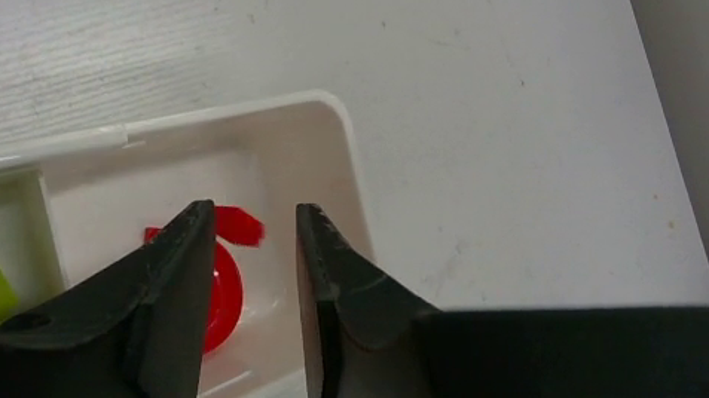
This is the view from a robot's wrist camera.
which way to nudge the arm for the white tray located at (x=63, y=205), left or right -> left
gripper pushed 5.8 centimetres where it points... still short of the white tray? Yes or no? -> no
